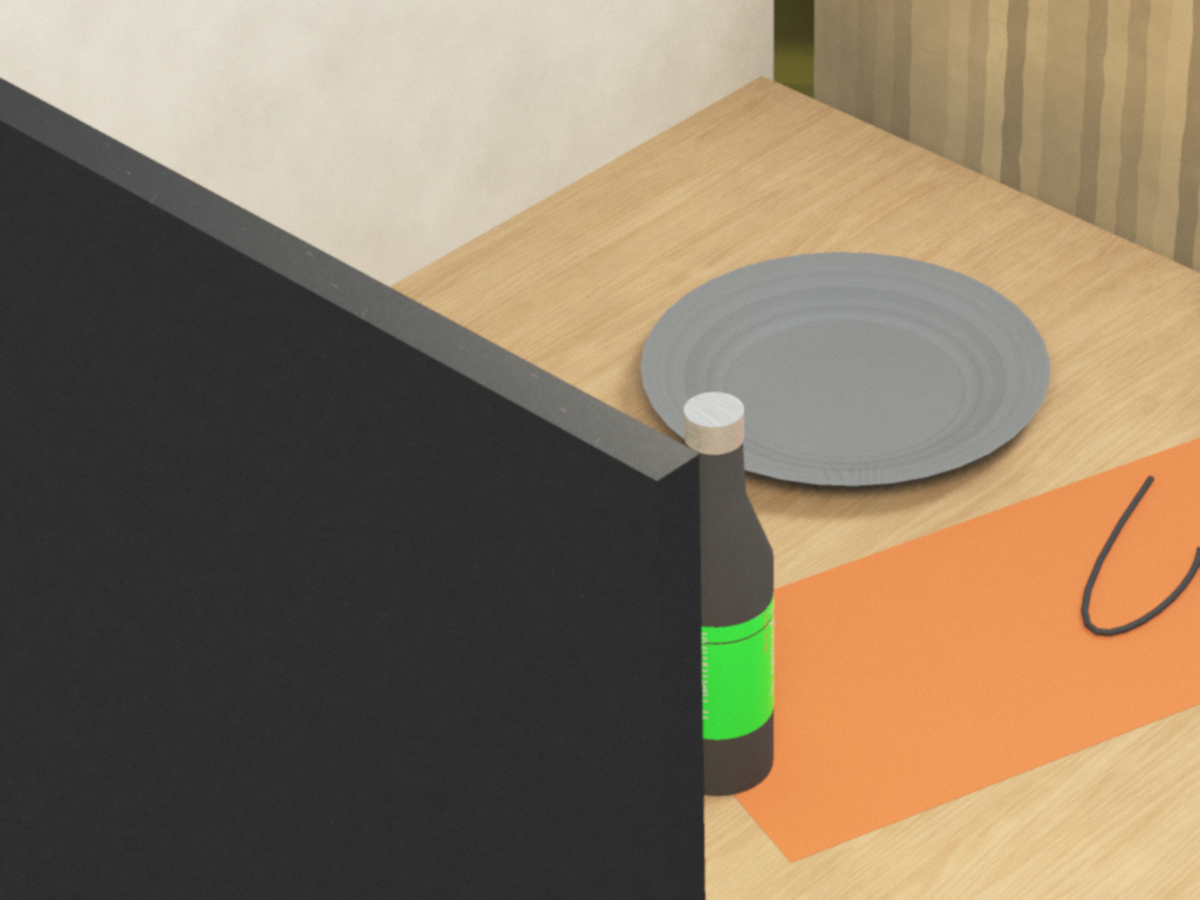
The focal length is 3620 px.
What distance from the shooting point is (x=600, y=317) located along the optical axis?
229.2 cm

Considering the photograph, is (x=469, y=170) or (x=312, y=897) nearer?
(x=312, y=897)

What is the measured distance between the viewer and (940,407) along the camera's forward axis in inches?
86.43

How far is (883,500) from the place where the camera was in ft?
6.982

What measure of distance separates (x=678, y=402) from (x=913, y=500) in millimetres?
160

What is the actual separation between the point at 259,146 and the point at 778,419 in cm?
35.4

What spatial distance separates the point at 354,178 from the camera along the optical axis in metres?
2.260

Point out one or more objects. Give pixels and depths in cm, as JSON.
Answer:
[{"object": "bottle", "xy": [732, 604], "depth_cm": 184.5}]

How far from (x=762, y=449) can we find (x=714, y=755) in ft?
0.993

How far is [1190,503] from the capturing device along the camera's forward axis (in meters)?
2.117

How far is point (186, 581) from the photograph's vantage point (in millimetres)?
1416

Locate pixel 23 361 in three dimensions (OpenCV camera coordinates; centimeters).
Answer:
(-22.8, -3.5, 143.0)

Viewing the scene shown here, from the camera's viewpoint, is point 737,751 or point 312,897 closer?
point 312,897

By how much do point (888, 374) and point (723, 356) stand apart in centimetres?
10.3

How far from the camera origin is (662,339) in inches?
87.94

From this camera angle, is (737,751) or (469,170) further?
(469,170)

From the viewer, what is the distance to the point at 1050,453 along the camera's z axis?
216.1 centimetres

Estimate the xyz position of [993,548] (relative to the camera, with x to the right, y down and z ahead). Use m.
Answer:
(0.227, 0.057, 2.087)
